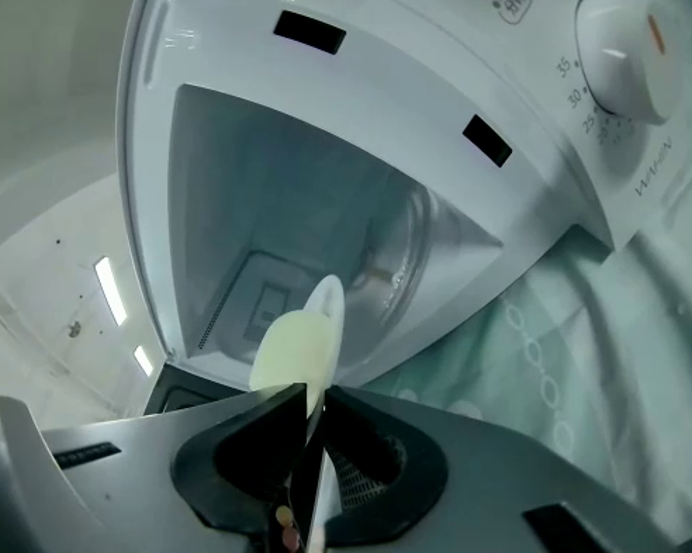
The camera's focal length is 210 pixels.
Prompt: how far is it the spot at pixel <287, 200> to the food seen at <283, 349>
[metres] No need to be exact. Number only.
Response: 0.28

Prompt: At what distance from the camera does the food seen at <283, 349> appear? [metres] No need to be exact. Number only.
Response: 0.14

Prompt: camera distance: the spot at pixel <213, 329> less than the spot at pixel <256, 304>? Answer yes or no.
Response: Yes

Prompt: How far into the scene is the spot at pixel <225, 369>, counting from the camera? [metres] No need to be exact. Number only.
Response: 0.23

